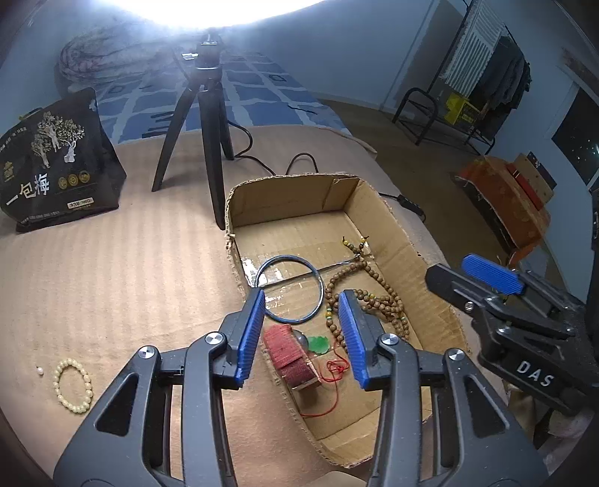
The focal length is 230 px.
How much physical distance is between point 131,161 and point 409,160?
4.619ft

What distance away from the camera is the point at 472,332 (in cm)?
25.6

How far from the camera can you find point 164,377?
61mm

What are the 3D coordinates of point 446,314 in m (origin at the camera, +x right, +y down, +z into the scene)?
(0.151, 0.080, 0.194)

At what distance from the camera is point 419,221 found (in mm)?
376

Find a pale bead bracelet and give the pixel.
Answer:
[73, 386]

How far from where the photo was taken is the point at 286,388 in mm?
128

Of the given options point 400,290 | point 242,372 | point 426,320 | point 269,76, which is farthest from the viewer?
point 269,76

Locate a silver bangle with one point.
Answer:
[290, 289]

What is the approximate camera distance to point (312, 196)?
0.28 m

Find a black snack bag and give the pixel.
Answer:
(56, 165)

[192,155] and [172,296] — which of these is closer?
[172,296]

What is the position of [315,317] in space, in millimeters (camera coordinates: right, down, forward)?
(15, 80, 218)

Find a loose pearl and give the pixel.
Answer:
[39, 370]

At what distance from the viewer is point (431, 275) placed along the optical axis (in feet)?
0.42

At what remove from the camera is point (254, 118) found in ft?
1.48

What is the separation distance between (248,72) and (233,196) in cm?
76.7

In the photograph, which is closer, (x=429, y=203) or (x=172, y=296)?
(x=172, y=296)

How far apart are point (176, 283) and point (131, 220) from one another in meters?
0.11

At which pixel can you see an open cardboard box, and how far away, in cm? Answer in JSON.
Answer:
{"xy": [285, 199], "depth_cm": 25.9}

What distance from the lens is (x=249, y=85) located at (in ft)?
1.96

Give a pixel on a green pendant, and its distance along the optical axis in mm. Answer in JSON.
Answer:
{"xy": [318, 343], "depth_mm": 200}

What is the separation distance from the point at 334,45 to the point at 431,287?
5.589 feet
